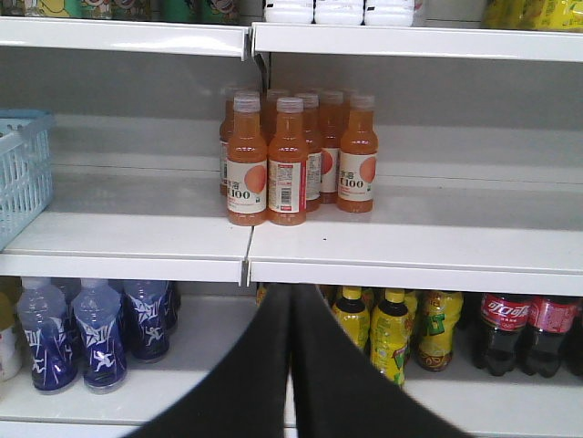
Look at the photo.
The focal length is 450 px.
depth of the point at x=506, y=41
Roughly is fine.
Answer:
19 inches
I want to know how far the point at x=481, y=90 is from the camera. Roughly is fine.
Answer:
34 inches
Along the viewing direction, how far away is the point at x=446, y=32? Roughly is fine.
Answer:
19 inches
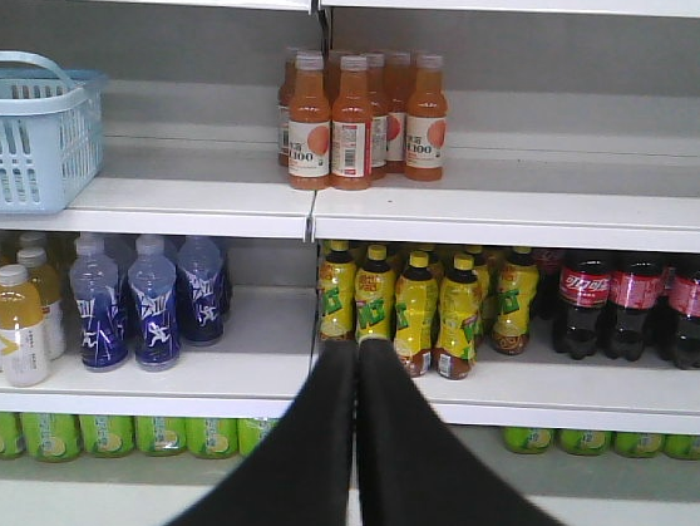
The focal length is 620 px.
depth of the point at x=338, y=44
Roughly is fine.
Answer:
43 inches
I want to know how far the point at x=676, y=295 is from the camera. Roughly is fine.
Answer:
41 inches
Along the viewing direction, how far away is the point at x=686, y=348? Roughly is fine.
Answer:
41 inches
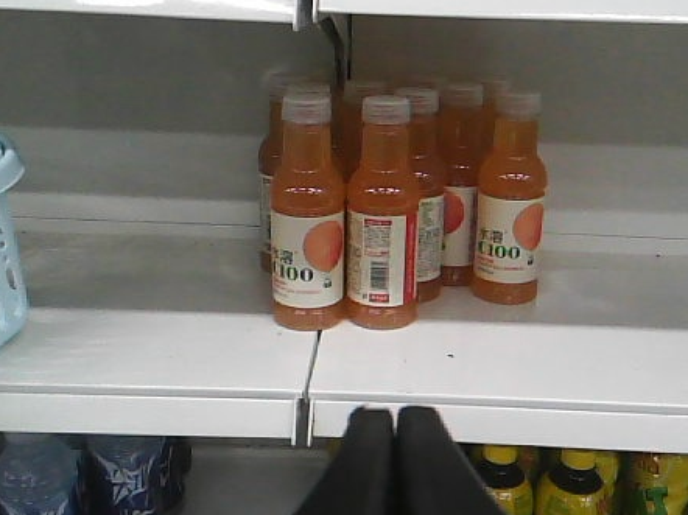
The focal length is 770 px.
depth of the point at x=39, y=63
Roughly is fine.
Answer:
33 inches
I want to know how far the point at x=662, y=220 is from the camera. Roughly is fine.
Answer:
33 inches
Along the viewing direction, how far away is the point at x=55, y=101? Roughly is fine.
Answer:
34 inches
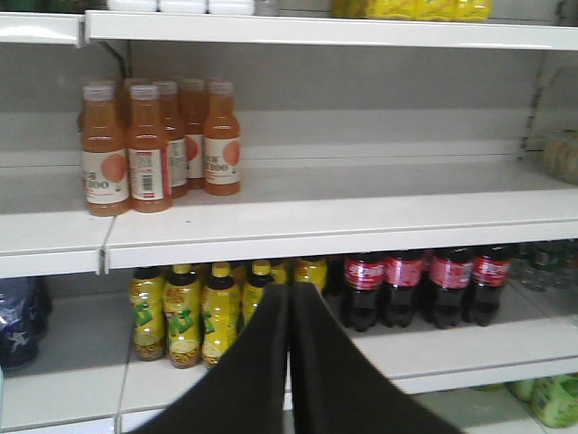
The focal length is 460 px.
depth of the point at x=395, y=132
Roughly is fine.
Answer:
40 inches
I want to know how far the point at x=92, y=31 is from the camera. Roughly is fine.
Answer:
20 inches
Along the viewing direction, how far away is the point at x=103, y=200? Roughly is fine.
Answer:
28 inches
